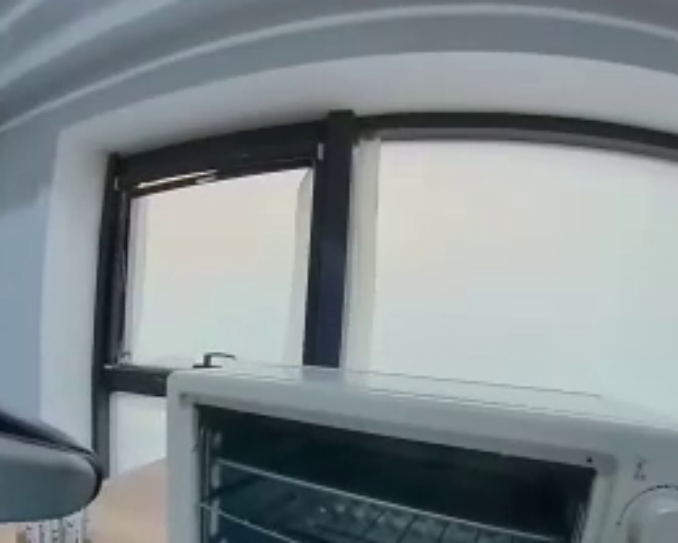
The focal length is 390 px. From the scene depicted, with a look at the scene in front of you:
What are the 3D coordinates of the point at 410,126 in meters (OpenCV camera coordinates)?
(0.229, -0.459, 1.288)

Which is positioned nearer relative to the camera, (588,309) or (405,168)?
(588,309)

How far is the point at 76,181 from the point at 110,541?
131.0cm

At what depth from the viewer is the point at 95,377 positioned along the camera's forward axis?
4.167ft

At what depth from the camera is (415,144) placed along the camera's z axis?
1327 mm

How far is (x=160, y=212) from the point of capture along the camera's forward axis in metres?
1.456

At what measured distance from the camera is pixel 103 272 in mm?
1362

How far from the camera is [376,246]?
1288 mm

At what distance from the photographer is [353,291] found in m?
1.234

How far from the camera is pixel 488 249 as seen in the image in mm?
1219

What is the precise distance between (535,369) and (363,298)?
0.560 metres

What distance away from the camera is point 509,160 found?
1257 millimetres

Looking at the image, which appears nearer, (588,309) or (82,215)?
(588,309)

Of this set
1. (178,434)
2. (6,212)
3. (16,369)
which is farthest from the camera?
(6,212)

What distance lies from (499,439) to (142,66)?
1.420m

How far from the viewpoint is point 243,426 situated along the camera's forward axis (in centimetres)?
32.9

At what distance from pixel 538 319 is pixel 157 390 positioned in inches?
50.65

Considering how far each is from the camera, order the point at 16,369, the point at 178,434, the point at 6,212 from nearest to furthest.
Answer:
1. the point at 178,434
2. the point at 16,369
3. the point at 6,212

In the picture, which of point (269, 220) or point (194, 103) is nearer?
point (194, 103)

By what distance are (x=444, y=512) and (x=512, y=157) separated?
1.228 meters

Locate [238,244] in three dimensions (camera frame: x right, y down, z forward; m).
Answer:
(-0.345, -0.104, 1.370)

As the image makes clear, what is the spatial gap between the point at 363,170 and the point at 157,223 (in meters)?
0.788

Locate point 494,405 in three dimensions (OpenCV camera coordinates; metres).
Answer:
(0.097, 0.077, 0.227)
